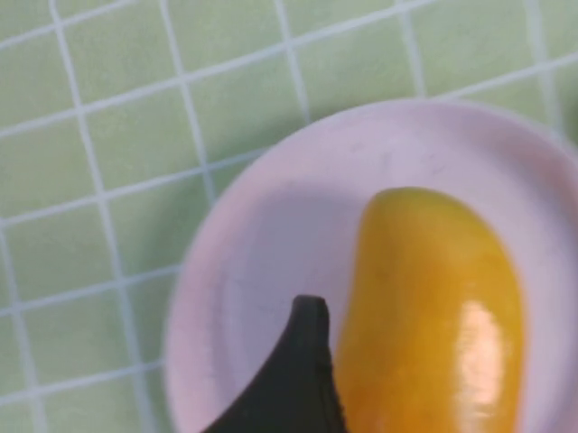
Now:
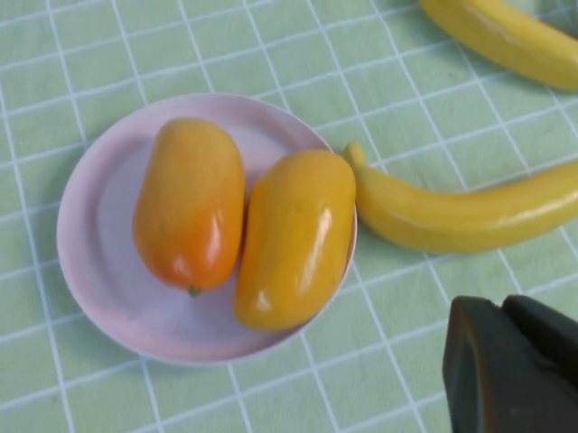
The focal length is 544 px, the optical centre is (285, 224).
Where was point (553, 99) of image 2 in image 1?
out of view
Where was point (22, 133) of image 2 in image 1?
[108, 144]
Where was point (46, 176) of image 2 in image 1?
[149, 223]
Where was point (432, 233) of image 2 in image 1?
out of view
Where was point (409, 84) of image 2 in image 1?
out of view
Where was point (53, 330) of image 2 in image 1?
out of view
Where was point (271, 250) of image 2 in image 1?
out of view
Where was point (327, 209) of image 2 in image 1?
out of view
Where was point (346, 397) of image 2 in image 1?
out of view
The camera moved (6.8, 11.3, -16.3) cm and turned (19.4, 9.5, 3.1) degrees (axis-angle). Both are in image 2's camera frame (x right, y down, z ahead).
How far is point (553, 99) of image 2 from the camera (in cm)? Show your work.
Same point in image 1: out of view, so can't triangulate
Estimated depth ≈ 40.5 cm
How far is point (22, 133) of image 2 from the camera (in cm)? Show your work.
Same point in image 1: (108, 144)
Lens distortion: small
With the camera's turn undone = (108, 144) rotated by (-19.4, -9.5, -3.1) degrees = (-1, 345)
Parallax in y = 345 − 133 = 212 px
Pixels from centre = 345 − 224 = 121 px
Depth = (focal length × move down − pixels from centre × move ahead) / parallax = (544 × 11.3 − 121 × (-16.3)) / 212 = (6147.2 − (-1972.3)) / 212 = 8119.5 / 212 = 38.3 cm
